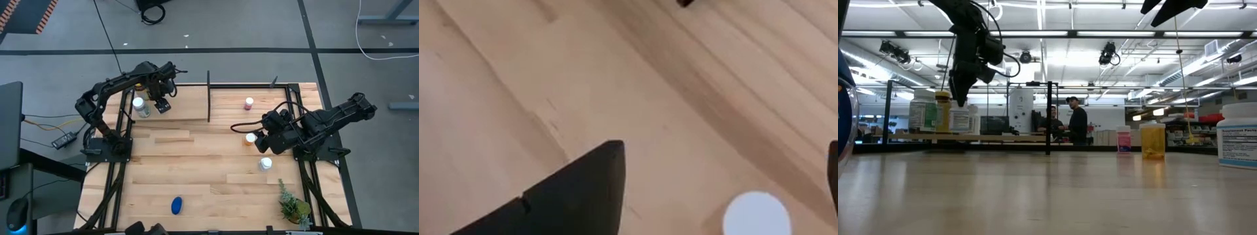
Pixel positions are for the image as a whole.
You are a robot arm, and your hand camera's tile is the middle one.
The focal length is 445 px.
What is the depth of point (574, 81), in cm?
41.7
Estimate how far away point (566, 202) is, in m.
0.071
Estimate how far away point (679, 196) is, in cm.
36.8
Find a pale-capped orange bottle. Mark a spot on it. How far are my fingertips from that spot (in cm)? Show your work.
Where the fingertips would meet: pixel (732, 155), depth ≈ 10.9 cm
Pale-capped orange bottle: pixel (755, 223), depth ≈ 29.3 cm
Forward = object depth - fingertip depth = 29.3 - 10.9 = 18.4 cm
Right of the fingertips ≈ 3.3 cm
Down from the fingertips ≈ 7.6 cm
Distance = √(forward² + right² + down²) = √(18.4² + 3.3² + 7.6²) = 20.2 cm
